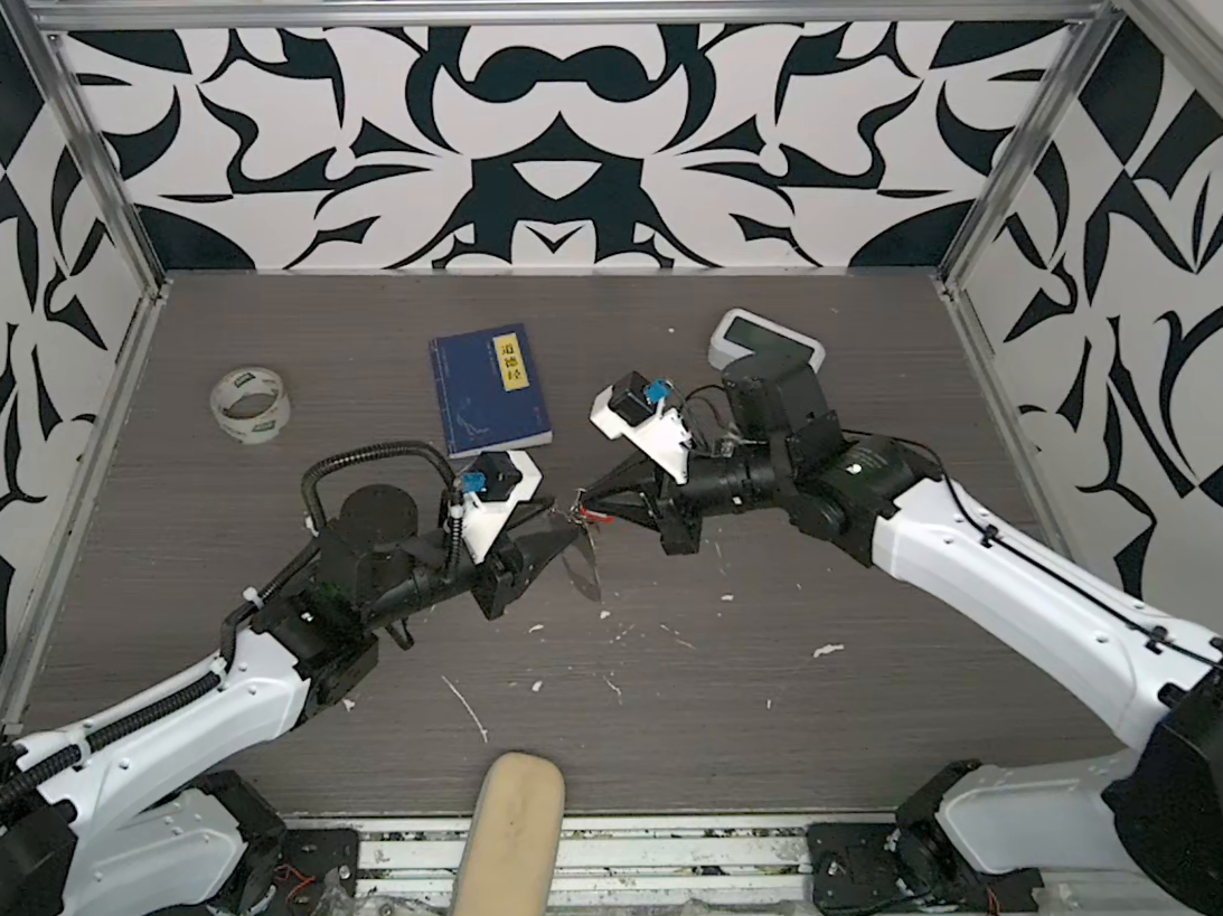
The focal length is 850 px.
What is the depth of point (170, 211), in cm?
118.2
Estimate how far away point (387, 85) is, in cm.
104.1
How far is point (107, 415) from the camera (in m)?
1.139
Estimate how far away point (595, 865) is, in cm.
77.0
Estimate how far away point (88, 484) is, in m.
1.067
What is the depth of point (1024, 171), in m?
1.104
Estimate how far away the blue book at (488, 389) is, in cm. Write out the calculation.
Opposite edges: (440, 397), (537, 381)
Actual size: about 12.6 cm
Size in pixels = sqrt((537 - 440)^2 + (397 - 381)^2) = 98 px
Distance = focal length * actual size / size in pixels = 850 * 12.6 / 98 = 109.3 cm
